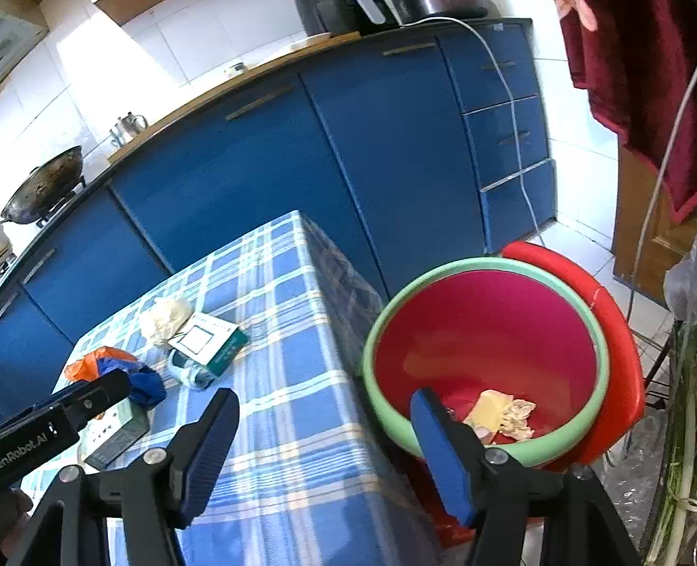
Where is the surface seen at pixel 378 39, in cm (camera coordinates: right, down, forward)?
(7.9, -55.6, 57.4)

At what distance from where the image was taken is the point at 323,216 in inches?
29.46

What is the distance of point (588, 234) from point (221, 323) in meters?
1.227

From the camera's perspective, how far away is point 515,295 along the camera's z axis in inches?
13.69

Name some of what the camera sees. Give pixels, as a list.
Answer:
- white cable (514, 120)

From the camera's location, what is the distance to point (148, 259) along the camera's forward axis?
63.0 centimetres

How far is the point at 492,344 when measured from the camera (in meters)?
0.404

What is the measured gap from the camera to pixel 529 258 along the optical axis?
1.140 feet

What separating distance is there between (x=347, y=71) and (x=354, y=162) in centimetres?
21.8

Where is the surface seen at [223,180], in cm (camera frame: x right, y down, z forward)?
(-26.0, -22.3, 61.9)

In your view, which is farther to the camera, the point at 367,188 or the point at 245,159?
the point at 367,188

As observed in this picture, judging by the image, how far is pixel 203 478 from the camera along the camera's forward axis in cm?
7.0

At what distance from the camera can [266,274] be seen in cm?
37.2

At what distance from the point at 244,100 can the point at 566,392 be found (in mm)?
728

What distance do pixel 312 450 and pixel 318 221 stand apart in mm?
622

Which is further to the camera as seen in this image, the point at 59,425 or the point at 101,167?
the point at 101,167

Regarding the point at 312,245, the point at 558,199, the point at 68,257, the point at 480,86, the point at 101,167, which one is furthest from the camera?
the point at 558,199

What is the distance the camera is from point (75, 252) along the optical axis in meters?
0.539
